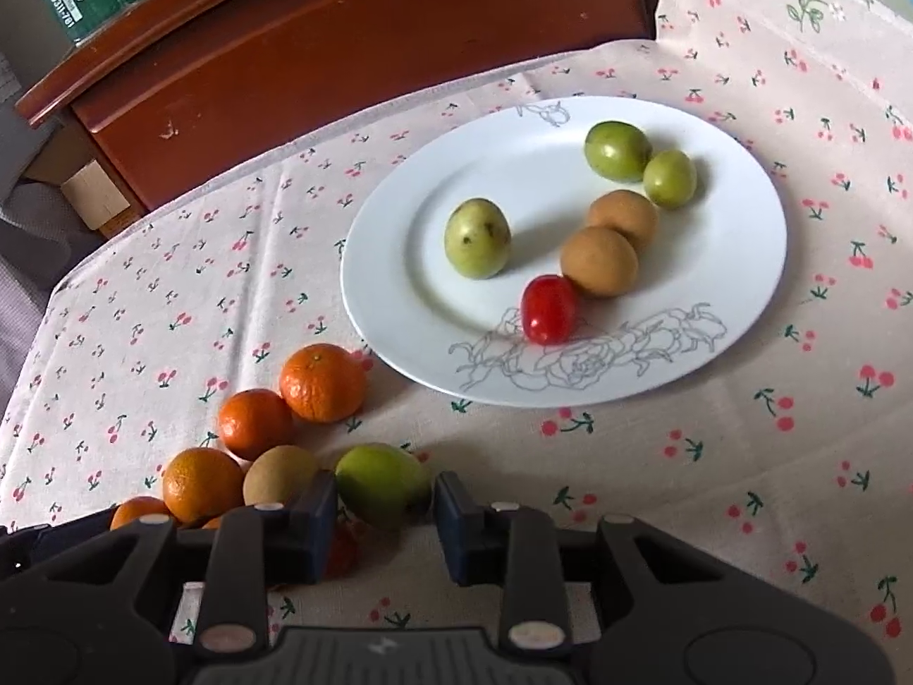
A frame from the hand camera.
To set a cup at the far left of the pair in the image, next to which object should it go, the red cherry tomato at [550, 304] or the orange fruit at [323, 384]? the orange fruit
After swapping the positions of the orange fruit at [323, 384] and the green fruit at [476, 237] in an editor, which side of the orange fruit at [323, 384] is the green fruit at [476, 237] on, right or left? left
